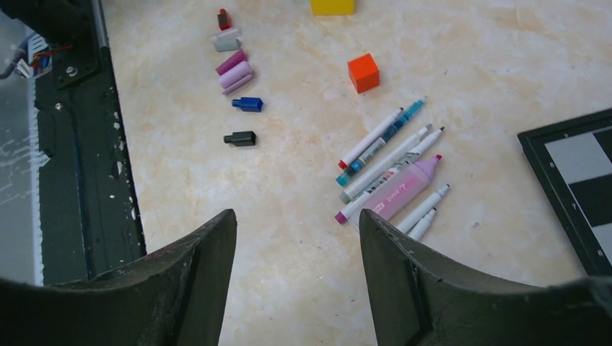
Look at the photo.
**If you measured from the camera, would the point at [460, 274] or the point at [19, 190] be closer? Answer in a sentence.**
Comparing how far the point at [460, 274] and the point at [19, 190] are from the camera, the nearer is the point at [460, 274].

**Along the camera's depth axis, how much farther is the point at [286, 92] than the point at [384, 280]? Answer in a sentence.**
In this image, the point at [286, 92] is behind the point at [384, 280] by roughly 24.6 cm.

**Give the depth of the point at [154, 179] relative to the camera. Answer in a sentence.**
The point at [154, 179] has a depth from the camera of 35.4 cm.

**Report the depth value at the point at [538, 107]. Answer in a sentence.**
Seen from the camera, the point at [538, 107] lies at a depth of 28.6 cm.

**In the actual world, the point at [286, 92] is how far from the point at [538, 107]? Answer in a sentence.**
The point at [538, 107] lies at a distance from the point at [286, 92] of about 24.8 cm.

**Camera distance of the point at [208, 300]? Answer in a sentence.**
The range from the camera to the point at [208, 300] is 10.4 cm.

